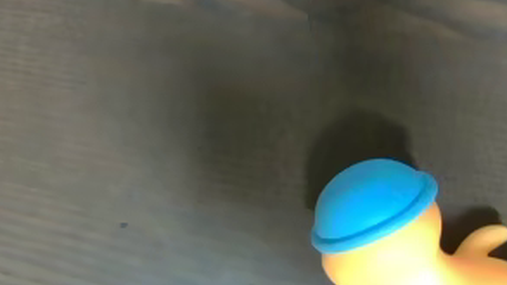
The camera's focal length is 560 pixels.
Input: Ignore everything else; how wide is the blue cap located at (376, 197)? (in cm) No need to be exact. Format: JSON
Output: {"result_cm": 3}
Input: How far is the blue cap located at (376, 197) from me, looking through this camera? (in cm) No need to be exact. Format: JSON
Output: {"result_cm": 21}
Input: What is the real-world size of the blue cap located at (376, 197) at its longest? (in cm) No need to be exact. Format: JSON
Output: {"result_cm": 5}
